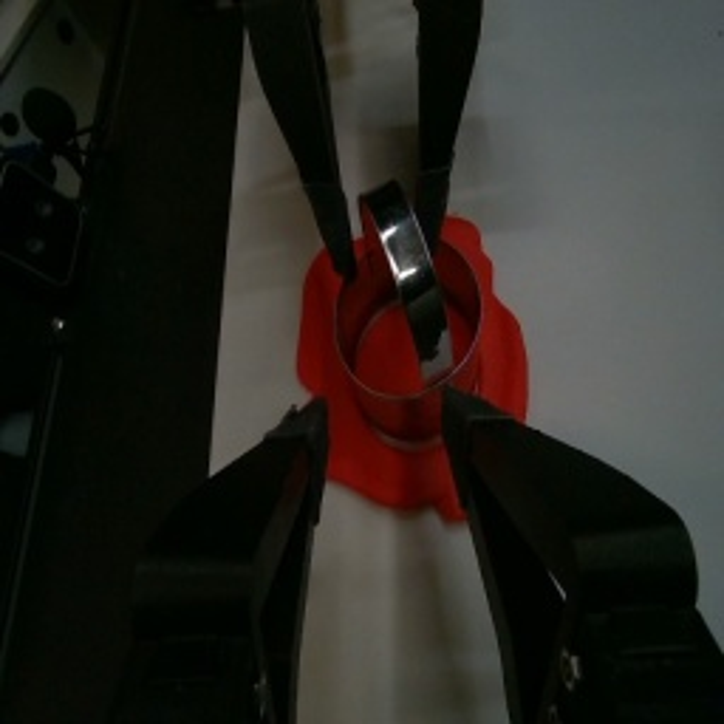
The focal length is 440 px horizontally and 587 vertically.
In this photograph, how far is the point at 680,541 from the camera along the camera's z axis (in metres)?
0.071

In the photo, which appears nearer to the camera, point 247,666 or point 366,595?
point 247,666

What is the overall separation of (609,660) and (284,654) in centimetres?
6.7

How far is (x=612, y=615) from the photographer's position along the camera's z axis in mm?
70

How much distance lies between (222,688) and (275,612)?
0.131 ft

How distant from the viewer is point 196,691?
65 millimetres

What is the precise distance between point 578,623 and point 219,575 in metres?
0.058

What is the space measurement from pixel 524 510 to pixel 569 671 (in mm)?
22

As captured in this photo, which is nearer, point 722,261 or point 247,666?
point 247,666

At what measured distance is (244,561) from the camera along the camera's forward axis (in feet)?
0.234

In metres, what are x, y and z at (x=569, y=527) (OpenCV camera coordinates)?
(0.035, 0.021, 0.073)

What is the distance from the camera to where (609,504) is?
0.077 m

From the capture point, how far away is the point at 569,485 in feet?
0.276

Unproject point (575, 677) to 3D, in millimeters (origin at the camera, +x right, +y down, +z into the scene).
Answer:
(36, 39, 73)

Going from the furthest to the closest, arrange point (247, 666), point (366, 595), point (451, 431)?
point (366, 595) > point (451, 431) > point (247, 666)

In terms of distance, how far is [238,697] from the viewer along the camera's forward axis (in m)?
0.065

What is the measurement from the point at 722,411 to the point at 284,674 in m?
0.193

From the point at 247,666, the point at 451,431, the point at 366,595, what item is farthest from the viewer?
the point at 366,595

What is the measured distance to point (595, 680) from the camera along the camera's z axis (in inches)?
2.61

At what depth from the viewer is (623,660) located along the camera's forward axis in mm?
66

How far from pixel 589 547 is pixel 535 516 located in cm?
1.3

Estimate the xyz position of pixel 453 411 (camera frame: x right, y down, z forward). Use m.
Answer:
(0.027, 0.011, 0.131)
